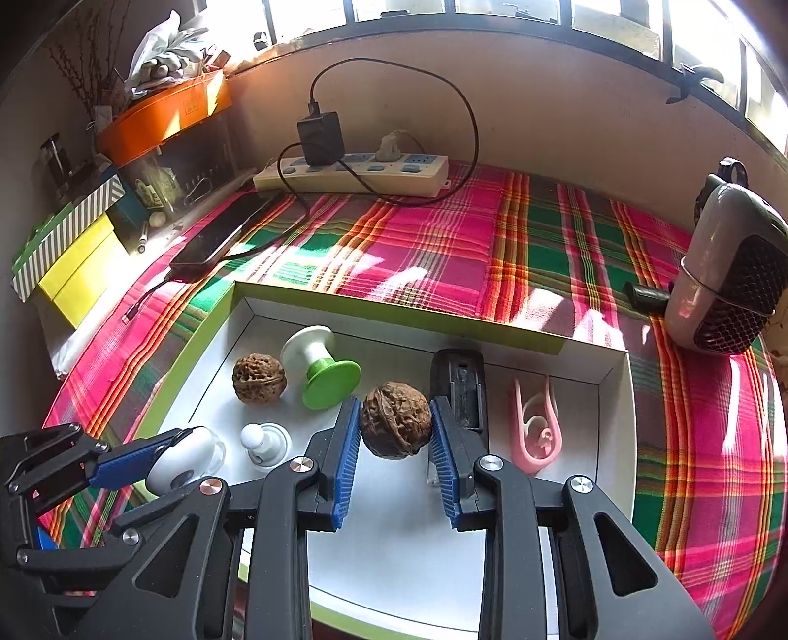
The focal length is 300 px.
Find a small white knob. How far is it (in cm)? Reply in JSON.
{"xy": [264, 443], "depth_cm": 12.7}
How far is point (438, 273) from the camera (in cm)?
21.9
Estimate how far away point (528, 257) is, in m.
0.225
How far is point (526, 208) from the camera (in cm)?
27.5
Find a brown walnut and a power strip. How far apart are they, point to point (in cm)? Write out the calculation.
Brown walnut: at (395, 421), depth: about 10.2 cm
Power strip: at (328, 180), depth: about 32.0 cm
Offset in the image plane: about 22.0 cm
Depth offset = 32.0 - 10.2 = 21.8 cm
Straight-line distance = sqrt(offset in the image plane^2 + depth offset^2) = sqrt(22.0^2 + 21.8^2) = 31.0 cm
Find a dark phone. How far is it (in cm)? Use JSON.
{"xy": [222, 237], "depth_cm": 27.3}
